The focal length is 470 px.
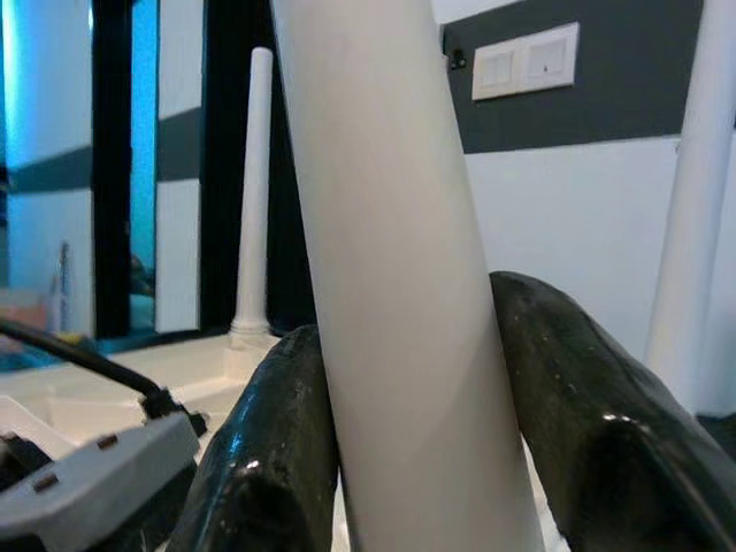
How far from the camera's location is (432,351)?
0.246 ft

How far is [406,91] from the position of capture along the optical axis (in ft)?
0.26

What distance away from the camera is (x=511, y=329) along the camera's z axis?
0.07m

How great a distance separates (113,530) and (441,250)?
0.11m

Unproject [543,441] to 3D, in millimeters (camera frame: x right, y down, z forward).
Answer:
(26, 26, 70)

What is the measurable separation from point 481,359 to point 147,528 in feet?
0.36

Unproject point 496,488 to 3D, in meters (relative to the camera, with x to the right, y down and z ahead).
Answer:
(0.021, 0.036, 0.076)

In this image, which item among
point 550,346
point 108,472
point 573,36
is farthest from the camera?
point 573,36

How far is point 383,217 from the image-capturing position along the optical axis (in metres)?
0.08

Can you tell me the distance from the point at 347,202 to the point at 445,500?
5.1 centimetres

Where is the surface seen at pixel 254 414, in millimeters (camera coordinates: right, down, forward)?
(-16, 20, 63)

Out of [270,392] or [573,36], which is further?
[573,36]

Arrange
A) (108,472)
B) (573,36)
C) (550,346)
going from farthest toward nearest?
(573,36), (108,472), (550,346)

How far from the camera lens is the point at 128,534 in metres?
0.12

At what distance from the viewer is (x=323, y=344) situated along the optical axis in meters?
0.08

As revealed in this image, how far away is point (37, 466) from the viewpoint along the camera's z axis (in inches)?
5.39

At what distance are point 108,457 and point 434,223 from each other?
0.366 ft

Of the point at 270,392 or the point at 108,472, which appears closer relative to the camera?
the point at 270,392

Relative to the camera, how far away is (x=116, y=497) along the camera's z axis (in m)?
0.12

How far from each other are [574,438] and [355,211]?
1.80 inches

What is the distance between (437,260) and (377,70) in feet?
0.11

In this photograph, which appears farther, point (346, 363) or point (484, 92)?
point (484, 92)

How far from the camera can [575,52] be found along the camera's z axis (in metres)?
0.62
